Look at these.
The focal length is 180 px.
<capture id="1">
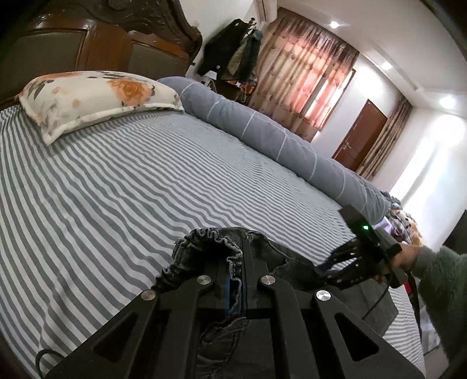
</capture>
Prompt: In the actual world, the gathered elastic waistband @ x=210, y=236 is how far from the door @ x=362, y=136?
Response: 151.2 inches

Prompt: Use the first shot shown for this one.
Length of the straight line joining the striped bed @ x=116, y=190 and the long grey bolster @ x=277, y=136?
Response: 29.0 inches

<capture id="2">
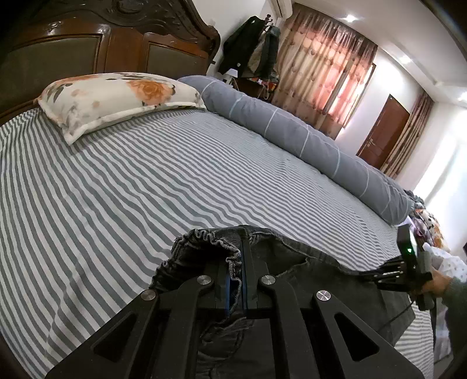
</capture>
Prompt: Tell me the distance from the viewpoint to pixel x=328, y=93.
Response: 97.0 inches

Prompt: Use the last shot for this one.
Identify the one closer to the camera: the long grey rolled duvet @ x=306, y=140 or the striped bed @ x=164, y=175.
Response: the striped bed

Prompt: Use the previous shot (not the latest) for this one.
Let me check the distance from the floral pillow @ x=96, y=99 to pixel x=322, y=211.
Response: 31.4 inches

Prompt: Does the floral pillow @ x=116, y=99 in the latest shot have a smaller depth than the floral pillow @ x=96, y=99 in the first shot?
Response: nope

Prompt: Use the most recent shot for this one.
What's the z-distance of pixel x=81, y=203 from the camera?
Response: 7.4 inches

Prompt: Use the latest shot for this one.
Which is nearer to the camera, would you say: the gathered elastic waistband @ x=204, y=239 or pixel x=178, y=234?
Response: the gathered elastic waistband @ x=204, y=239

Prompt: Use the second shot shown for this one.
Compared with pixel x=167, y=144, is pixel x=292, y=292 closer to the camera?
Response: yep

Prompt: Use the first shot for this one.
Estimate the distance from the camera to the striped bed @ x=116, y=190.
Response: 9.4 inches

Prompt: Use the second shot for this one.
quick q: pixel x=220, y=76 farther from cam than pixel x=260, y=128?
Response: yep

